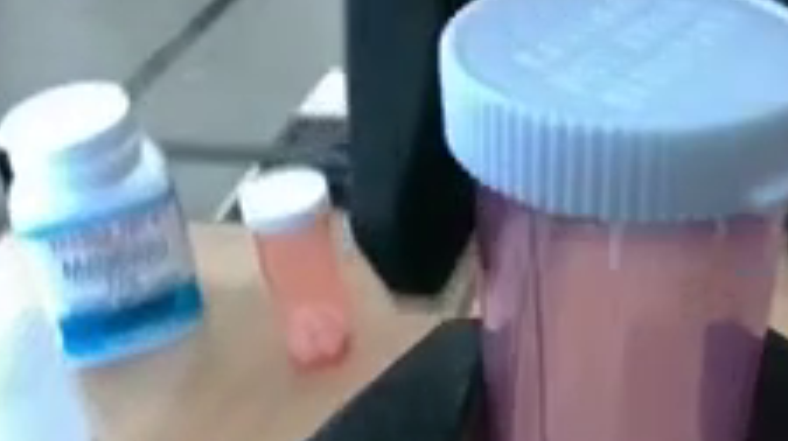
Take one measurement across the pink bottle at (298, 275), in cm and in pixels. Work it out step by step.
Actual size ≈ 6.6 cm
Edges: (277, 169), (317, 364)
Apparent size = √((317 − 277)² + (364 − 169)²) = 199 px
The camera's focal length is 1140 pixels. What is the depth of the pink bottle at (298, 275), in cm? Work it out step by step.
Distance from the camera = focal length × actual size ÷ apparent size = 1140 × 6.6 ÷ 199 = 37.8 cm
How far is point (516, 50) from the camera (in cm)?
8.2
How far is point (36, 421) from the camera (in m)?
0.311
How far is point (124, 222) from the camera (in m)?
0.356
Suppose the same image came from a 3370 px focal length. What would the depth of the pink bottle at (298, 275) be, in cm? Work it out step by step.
Distance from the camera = focal length × actual size ÷ apparent size = 3370 × 6.6 ÷ 199 = 111.8 cm
